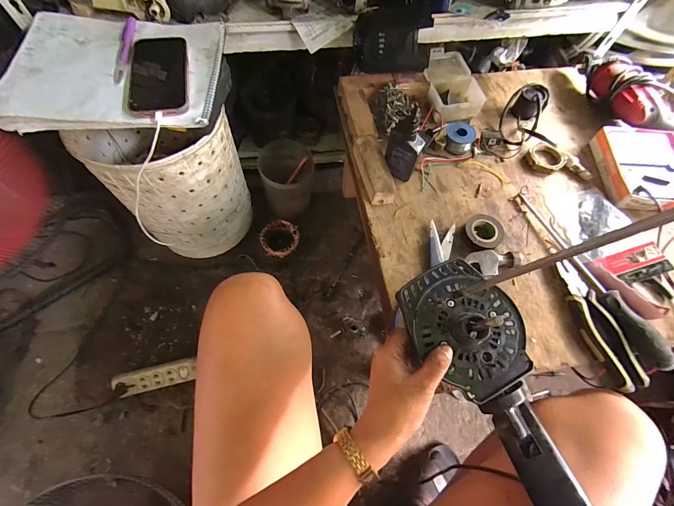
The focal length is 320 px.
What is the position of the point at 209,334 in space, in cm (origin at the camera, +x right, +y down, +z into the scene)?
(-16.5, 10.5, 40.7)

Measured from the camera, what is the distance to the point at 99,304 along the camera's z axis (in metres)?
0.789

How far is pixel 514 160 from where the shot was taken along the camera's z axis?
589 millimetres

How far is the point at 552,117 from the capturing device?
0.650 metres

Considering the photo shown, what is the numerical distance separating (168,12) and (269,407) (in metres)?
0.654

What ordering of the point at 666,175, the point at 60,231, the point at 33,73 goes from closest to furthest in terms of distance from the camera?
the point at 33,73, the point at 666,175, the point at 60,231

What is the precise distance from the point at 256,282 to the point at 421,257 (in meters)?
0.257

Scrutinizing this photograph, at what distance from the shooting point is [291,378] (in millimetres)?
404

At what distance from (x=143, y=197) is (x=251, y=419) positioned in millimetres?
416

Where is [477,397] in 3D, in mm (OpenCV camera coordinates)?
(138, 142, 311)

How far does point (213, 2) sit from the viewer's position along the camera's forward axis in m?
0.565

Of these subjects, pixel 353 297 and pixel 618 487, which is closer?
pixel 618 487

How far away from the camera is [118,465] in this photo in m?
0.620

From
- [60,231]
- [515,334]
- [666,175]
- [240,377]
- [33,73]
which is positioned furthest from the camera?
[60,231]

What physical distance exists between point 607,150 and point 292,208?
0.667 meters

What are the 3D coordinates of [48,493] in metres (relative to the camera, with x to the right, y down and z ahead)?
(-0.517, 0.431, 0.565)

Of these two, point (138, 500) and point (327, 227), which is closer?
point (138, 500)

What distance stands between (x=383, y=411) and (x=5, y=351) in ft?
2.764

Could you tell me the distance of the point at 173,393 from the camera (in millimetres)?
678

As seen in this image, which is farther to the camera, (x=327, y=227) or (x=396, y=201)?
(x=327, y=227)

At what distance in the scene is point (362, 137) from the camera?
55.2 centimetres

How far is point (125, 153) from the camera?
662 millimetres

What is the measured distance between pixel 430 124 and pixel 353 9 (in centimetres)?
26.0
